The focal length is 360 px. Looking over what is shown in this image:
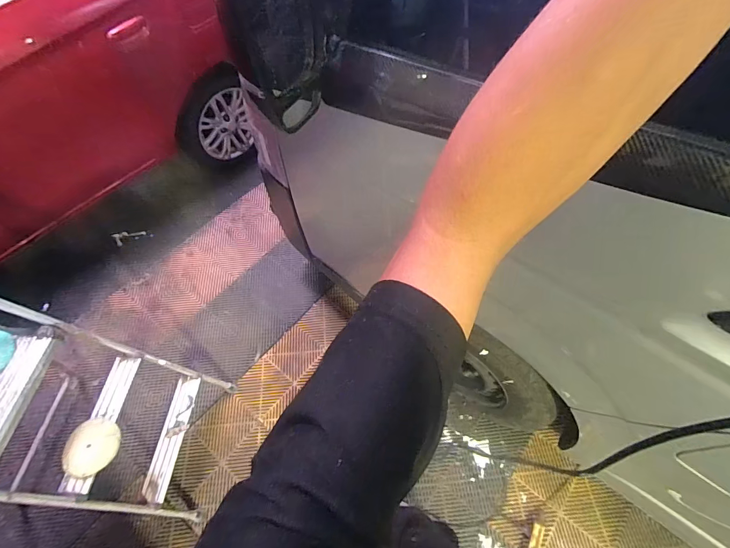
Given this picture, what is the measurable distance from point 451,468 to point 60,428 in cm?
147.9

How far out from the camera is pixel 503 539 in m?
1.244

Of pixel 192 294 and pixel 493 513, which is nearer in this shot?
pixel 493 513

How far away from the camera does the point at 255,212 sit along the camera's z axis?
1970 mm

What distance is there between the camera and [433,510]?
130.2cm

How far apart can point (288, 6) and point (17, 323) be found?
3.088 ft

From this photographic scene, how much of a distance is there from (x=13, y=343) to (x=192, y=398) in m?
0.538

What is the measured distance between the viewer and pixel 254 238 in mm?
1901

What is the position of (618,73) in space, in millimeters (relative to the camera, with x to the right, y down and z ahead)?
(106, -83, 152)

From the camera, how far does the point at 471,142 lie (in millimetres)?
179

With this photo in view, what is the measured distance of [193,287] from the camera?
1.773 metres

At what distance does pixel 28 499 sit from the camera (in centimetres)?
82.0

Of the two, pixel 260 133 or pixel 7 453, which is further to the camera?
pixel 7 453

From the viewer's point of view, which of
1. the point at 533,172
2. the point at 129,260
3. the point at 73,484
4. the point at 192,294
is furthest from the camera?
the point at 129,260

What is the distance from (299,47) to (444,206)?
19.12 inches

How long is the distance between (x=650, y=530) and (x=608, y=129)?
1722mm

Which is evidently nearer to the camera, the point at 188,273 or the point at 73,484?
the point at 73,484

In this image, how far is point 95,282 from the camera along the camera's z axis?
5.816ft

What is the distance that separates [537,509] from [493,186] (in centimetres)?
151.5

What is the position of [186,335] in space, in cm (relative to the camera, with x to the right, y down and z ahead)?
(-81.4, 28.0, 165.9)

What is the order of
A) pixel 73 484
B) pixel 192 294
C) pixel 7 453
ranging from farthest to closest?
pixel 192 294 → pixel 7 453 → pixel 73 484

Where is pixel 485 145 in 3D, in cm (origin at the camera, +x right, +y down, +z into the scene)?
(5.7, -6.1, 17.3)

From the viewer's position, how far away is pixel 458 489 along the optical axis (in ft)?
4.361
